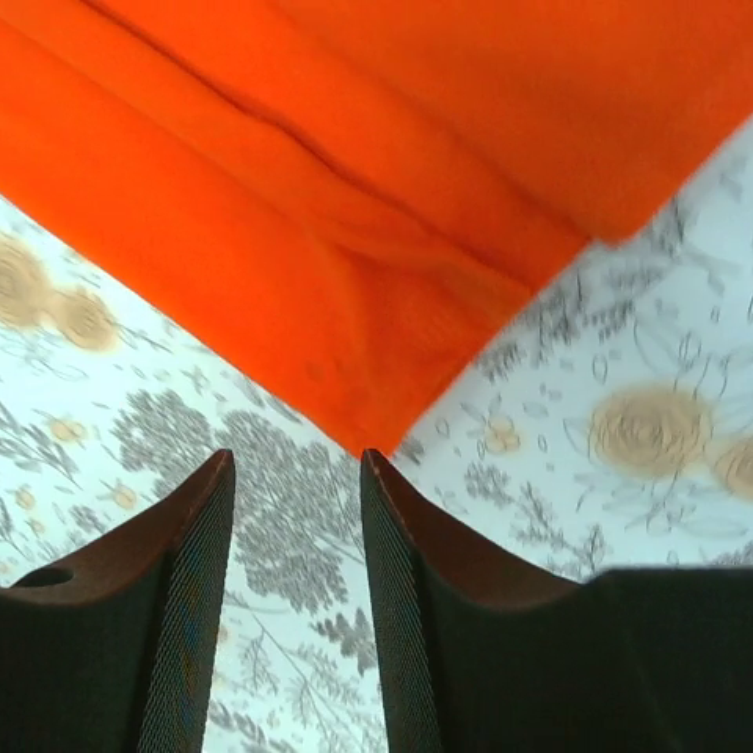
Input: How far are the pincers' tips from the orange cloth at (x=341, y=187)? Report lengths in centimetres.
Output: About 11.4cm from the orange cloth at (x=341, y=187).
